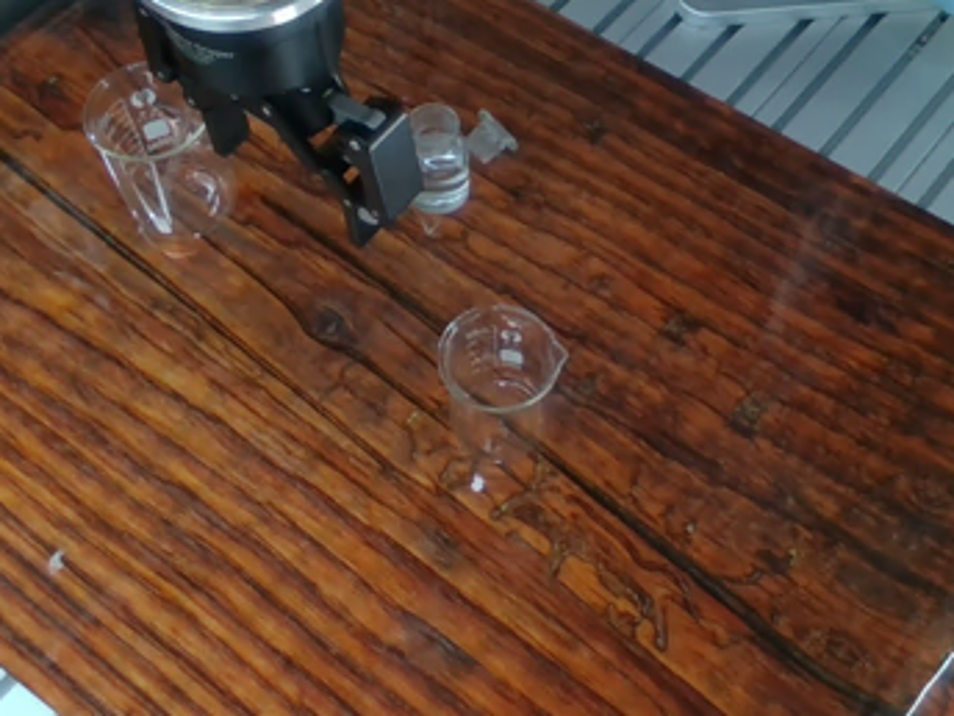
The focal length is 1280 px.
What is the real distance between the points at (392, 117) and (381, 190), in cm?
3.5
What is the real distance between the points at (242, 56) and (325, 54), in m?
0.04
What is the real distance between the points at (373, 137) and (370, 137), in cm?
0.2
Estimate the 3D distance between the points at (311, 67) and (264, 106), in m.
0.04
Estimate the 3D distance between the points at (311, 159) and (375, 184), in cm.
3.5
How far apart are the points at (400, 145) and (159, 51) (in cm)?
13.5
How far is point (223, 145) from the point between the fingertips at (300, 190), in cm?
4.6
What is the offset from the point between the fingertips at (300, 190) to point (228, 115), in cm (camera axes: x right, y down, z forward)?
-3.5, -3.7, -0.8
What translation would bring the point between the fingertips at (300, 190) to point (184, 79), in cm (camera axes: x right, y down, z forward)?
-5.2, -5.2, -2.6
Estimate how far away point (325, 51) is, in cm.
53.4
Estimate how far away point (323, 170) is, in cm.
57.6
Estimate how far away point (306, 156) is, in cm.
57.2
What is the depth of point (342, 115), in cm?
54.9
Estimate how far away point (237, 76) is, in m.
0.52
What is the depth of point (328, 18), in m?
0.53
